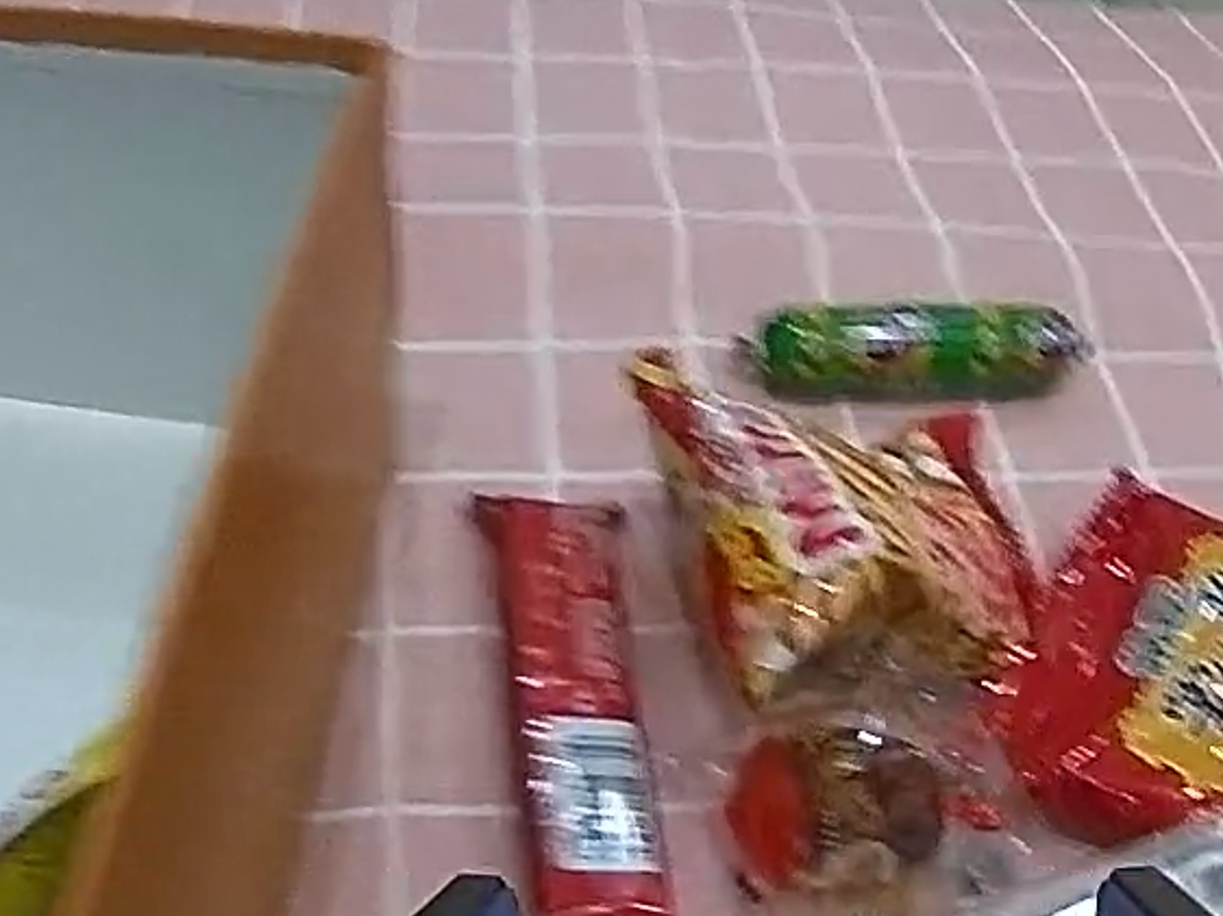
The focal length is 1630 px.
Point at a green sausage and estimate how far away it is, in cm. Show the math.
Pixel: (917, 347)
Edges: (743, 353), (1089, 353)
Size in pixels = 1089 − 743 = 346 px
Actual size ≈ 9.1 cm
Distance = focal length × actual size ÷ size in pixels = 1630 × 9.1 ÷ 346 = 42.9 cm
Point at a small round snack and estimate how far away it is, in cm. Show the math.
Pixel: (851, 810)
Edges: (721, 809), (951, 803)
Size in pixels = √((951 − 721)² + (809 − 803)²) = 230 px
Actual size ≈ 4.4 cm
Distance = focal length × actual size ÷ size in pixels = 1630 × 4.4 ÷ 230 = 31.2 cm
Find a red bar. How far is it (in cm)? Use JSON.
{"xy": [590, 745], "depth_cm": 31.0}
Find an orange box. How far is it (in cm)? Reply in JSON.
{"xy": [275, 462], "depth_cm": 24.0}
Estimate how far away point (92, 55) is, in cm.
28.9
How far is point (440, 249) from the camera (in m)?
0.42
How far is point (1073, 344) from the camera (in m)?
0.42
